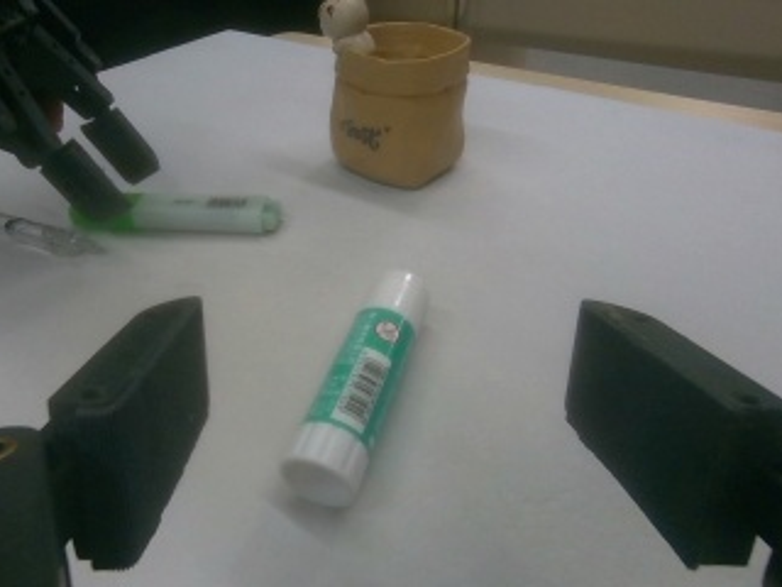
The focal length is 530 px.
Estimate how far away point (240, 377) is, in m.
0.218
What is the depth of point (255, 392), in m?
0.212
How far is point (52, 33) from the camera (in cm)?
27.1
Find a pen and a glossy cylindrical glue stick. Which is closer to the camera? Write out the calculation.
Pen: at (52, 238), depth ≈ 29.8 cm
Glossy cylindrical glue stick: at (326, 458), depth ≈ 16.0 cm
Depths: 16.0 < 29.8
Closer: glossy cylindrical glue stick
